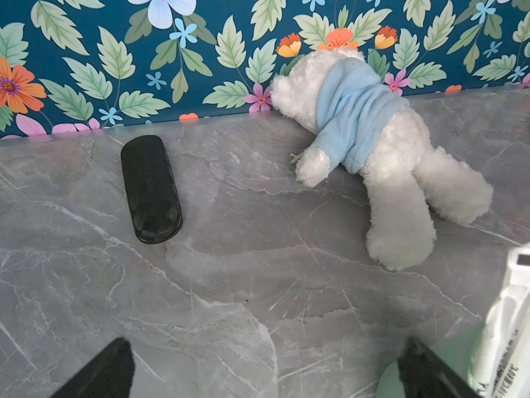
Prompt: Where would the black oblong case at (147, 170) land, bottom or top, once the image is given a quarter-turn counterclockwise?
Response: Bottom.

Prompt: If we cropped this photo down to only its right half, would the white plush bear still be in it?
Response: Yes.

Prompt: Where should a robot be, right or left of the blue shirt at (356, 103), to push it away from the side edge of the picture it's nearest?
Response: Right.

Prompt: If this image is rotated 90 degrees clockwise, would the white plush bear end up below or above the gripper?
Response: Below.

